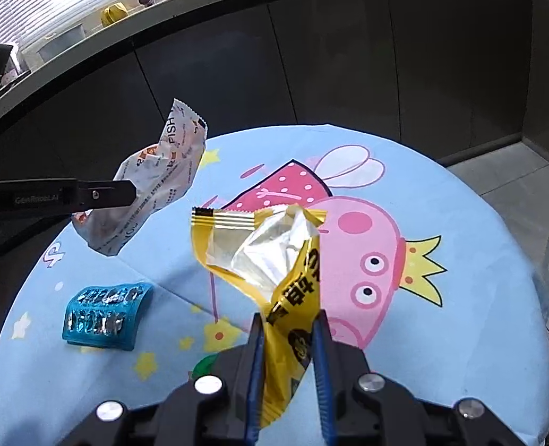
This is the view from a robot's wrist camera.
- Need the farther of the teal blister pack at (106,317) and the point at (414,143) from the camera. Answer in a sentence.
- Measured from the camera, the farther of the teal blister pack at (106,317) and the point at (414,143) is the point at (414,143).
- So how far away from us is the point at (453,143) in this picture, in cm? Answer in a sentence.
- From the lens, the point at (453,143) is about 108.9 cm away.
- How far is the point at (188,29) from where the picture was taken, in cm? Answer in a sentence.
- The range from the camera to the point at (188,29) is 67.3 cm.
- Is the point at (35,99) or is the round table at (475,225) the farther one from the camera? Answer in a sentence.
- Of the point at (35,99) and the round table at (475,225), the one with the larger depth is the point at (35,99).
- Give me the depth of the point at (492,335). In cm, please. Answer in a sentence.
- The point at (492,335) is at a depth of 16.7 cm.
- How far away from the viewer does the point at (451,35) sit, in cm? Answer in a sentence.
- The distance from the camera to the point at (451,35) comes out to 80.5 cm.
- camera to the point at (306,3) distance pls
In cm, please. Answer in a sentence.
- Seen from the camera, the point at (306,3) lies at a depth of 69.1 cm.
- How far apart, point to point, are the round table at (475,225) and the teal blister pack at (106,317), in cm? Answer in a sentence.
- A straight line from the round table at (475,225) to the teal blister pack at (106,317) would be 32.8 cm long.
